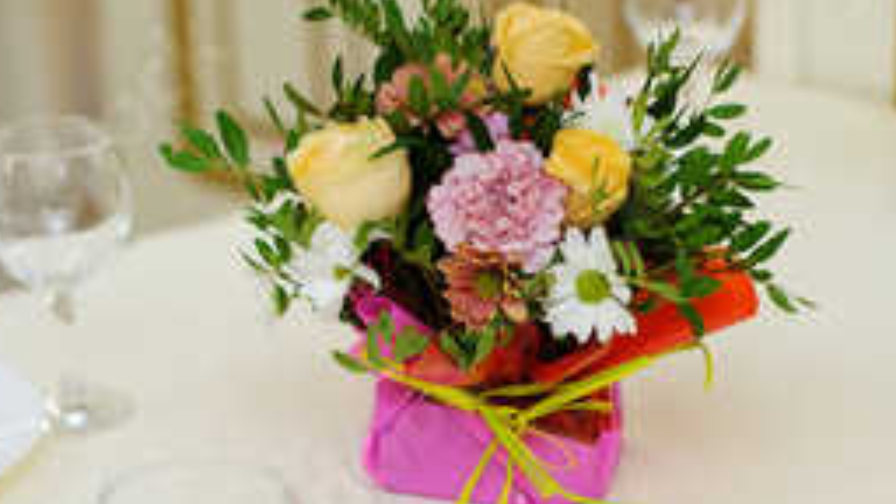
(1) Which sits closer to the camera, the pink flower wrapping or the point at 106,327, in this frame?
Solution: the pink flower wrapping
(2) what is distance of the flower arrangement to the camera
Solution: about 1.25 m
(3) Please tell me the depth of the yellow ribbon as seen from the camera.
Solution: about 1.32 m
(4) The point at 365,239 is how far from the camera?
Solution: about 1.27 m
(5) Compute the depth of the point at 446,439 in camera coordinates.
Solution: about 1.35 m
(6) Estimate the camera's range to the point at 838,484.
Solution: about 1.36 m
